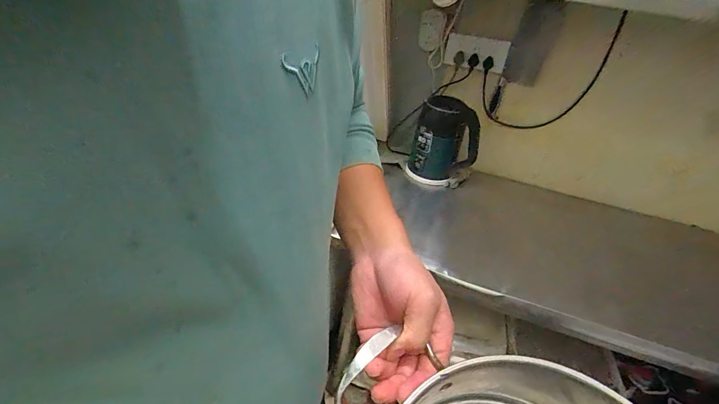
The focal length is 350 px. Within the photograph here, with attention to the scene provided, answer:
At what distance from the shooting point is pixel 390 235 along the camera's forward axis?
0.334 meters

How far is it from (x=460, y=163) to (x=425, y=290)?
88.7 cm

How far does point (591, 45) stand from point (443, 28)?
1.380ft

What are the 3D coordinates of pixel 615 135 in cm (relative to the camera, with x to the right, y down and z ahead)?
(64.5, -16.8, 89.2)

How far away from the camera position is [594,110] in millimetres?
980

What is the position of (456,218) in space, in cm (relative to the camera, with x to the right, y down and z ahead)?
(33.4, 5.9, 122.1)

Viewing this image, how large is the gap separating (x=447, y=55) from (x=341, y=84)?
3.246 ft

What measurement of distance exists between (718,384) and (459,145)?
0.984 meters

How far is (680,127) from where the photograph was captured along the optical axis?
2.074 feet

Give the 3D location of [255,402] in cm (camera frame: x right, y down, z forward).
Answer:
(-7.3, 14.0, 24.7)

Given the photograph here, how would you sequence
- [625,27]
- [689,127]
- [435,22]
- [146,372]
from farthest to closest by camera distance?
[435,22] → [625,27] → [689,127] → [146,372]

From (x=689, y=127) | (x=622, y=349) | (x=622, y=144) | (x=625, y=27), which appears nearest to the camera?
(x=689, y=127)

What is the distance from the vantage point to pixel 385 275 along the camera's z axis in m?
0.305

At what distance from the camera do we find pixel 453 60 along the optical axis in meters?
1.128

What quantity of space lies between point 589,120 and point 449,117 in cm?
38.3

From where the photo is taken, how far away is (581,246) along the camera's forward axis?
98.5 centimetres

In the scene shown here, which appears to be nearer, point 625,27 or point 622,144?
point 622,144

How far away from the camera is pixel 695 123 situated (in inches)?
22.71

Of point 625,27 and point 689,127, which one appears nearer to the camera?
point 689,127

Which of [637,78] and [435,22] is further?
[435,22]

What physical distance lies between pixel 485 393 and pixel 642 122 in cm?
75.8

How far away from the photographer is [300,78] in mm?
213

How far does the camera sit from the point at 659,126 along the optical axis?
724 mm
